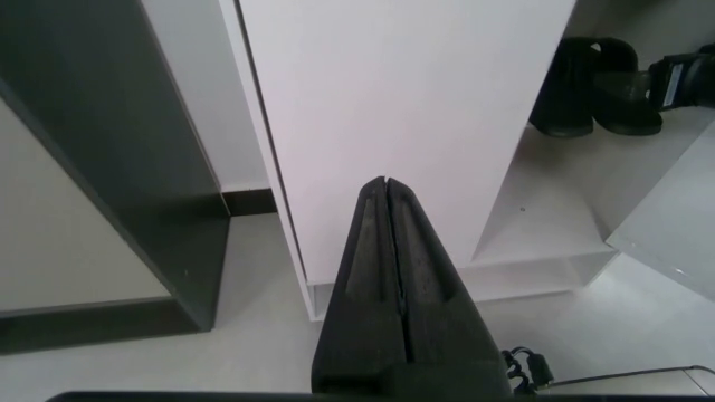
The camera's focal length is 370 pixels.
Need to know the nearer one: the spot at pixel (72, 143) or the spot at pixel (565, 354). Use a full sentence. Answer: The spot at pixel (72, 143) and the spot at pixel (565, 354) differ in depth, and the closer of them is the spot at pixel (72, 143).
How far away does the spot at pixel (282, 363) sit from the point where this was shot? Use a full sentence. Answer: The z-distance from the camera to the spot at pixel (282, 363) is 20.8 inches.
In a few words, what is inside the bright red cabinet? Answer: The cabinet is white, not red; black footwear-like items are inside.
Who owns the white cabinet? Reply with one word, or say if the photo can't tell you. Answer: Unknown
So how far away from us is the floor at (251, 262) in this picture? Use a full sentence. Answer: The camera depth at the floor at (251, 262) is 25.3 inches.
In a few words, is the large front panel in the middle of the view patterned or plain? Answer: Plain, with no pattern
